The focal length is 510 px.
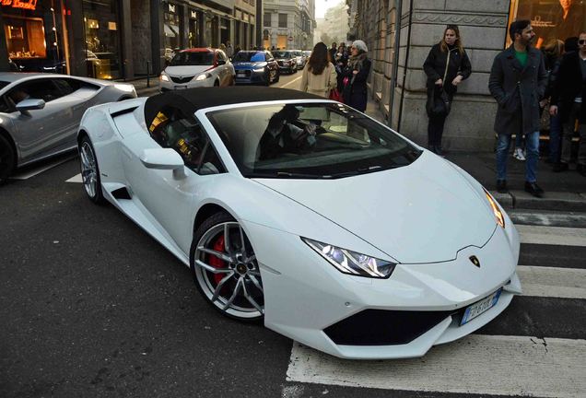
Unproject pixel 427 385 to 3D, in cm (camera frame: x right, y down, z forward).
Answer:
(68, 94, 261)

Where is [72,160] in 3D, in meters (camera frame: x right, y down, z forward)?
(-3.28, -0.57, 7.65)

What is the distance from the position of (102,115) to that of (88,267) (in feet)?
6.16

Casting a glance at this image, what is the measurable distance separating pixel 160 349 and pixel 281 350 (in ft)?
2.22

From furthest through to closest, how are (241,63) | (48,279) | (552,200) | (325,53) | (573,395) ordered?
(241,63), (325,53), (552,200), (48,279), (573,395)

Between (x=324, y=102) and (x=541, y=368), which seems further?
(x=324, y=102)

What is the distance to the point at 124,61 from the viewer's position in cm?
2323

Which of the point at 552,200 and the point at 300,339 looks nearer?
the point at 300,339

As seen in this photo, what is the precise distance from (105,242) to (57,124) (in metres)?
3.50

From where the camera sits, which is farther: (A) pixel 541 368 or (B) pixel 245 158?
(B) pixel 245 158

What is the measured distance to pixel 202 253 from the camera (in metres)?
3.26

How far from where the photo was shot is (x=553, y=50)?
8.08m

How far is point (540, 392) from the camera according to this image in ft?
8.43

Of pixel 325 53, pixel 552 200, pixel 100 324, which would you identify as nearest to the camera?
pixel 100 324

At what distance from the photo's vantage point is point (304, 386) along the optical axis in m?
2.59

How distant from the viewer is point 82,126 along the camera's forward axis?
557cm

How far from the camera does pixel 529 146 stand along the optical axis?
5949mm

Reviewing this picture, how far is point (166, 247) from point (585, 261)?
350cm

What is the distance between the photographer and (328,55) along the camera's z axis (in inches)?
318

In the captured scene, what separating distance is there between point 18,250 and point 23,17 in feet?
53.5

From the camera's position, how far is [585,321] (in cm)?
333

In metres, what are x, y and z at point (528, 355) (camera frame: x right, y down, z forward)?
(1.33, 0.88, 2.91)

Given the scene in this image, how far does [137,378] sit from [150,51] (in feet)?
85.1
